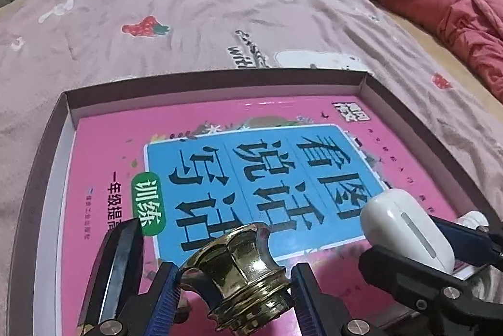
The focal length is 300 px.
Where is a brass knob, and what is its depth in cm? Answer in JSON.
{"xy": [236, 274], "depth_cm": 10.2}
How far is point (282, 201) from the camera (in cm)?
19.0
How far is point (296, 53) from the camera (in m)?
0.374
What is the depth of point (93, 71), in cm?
29.0
